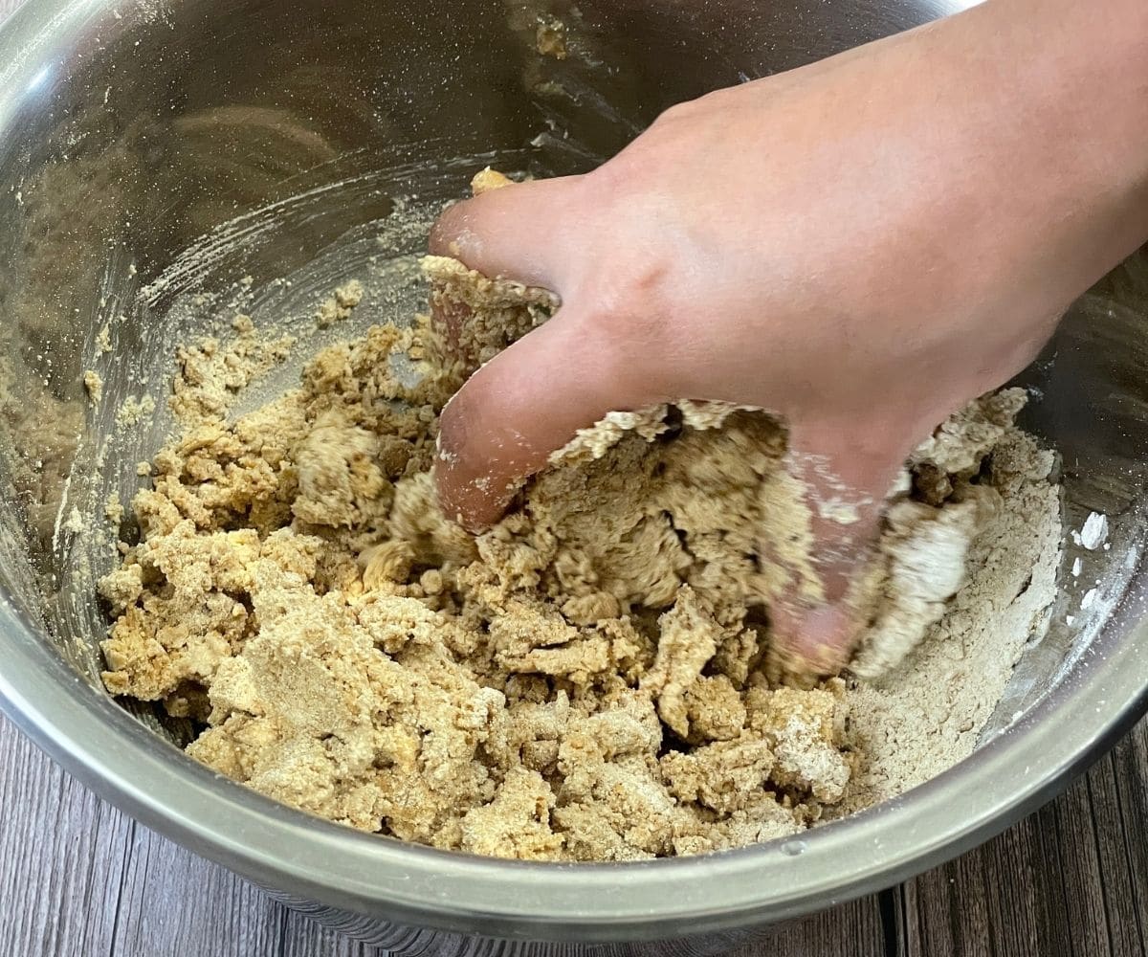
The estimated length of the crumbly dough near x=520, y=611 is 21.0 centimetres.
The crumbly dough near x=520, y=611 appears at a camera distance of 37.6 centimetres.
